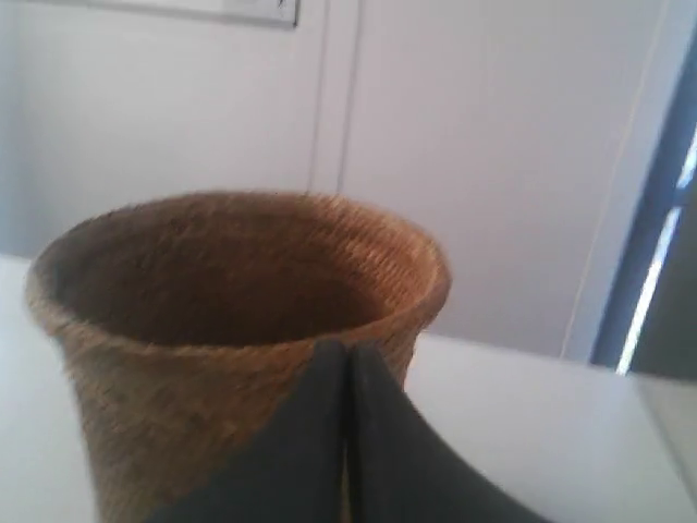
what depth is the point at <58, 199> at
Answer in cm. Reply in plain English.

In camera coordinates, the point at <58, 199> has a depth of 113.8 cm.

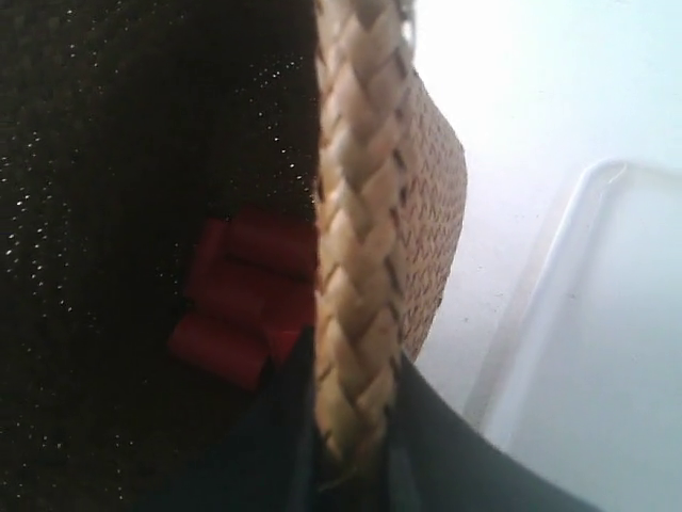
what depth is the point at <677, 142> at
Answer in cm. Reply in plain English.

In camera coordinates, the point at <677, 142> has a depth of 38.3 cm.

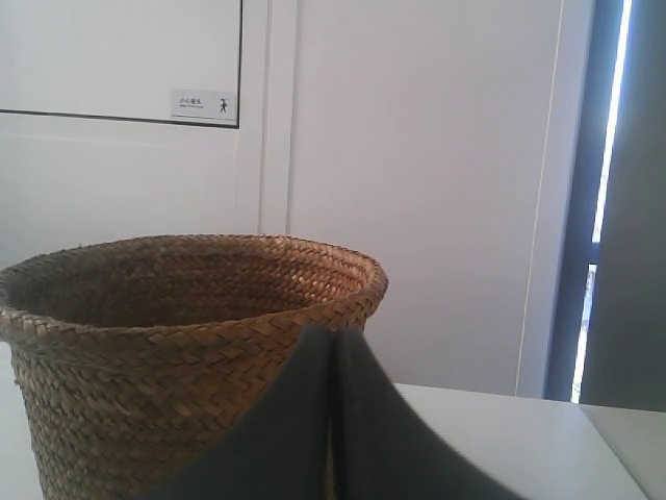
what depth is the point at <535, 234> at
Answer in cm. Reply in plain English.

In camera coordinates, the point at <535, 234> has a depth of 91.2 cm.

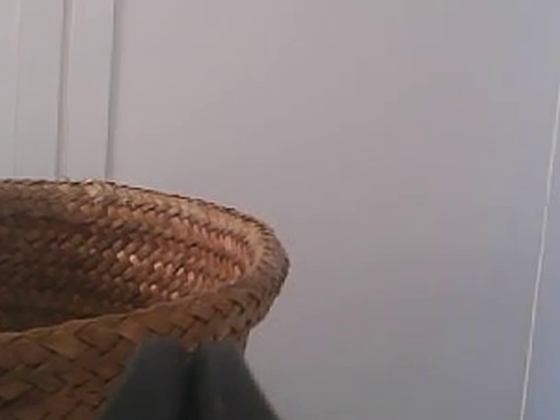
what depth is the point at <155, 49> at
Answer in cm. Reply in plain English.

In camera coordinates, the point at <155, 49> has a depth of 93.2 cm.

